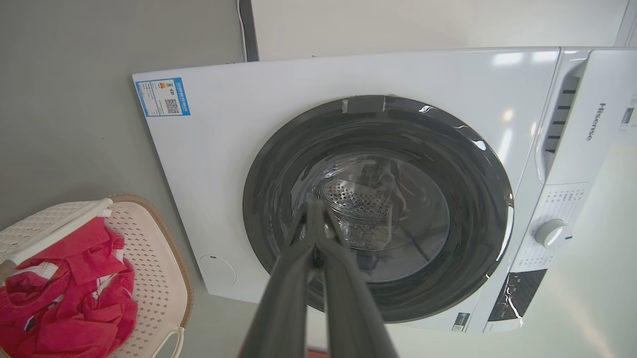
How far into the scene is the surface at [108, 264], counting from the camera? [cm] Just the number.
40.2
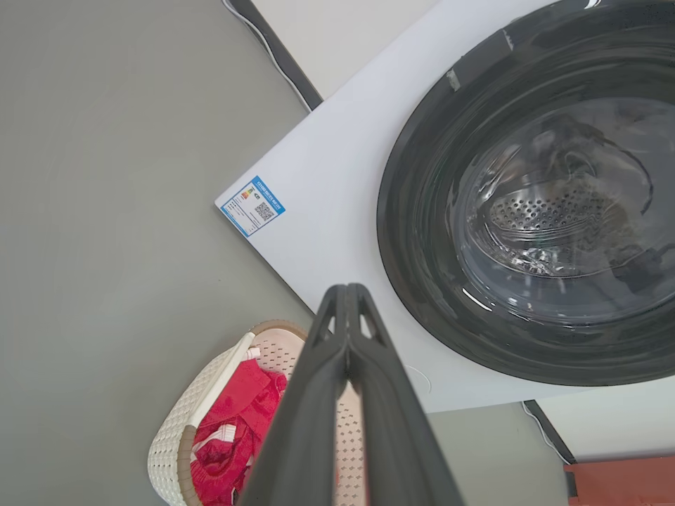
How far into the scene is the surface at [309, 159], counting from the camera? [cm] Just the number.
48.3
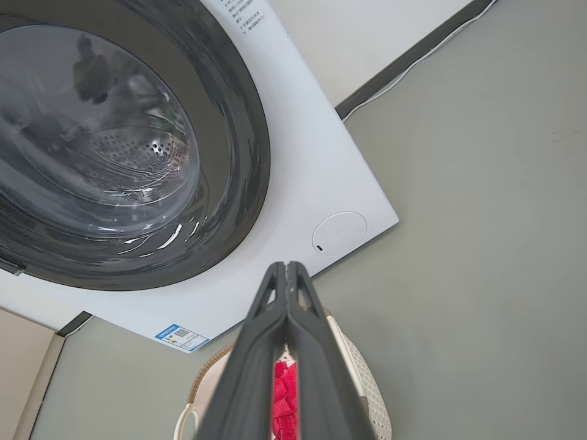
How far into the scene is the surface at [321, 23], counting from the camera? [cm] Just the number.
86.1
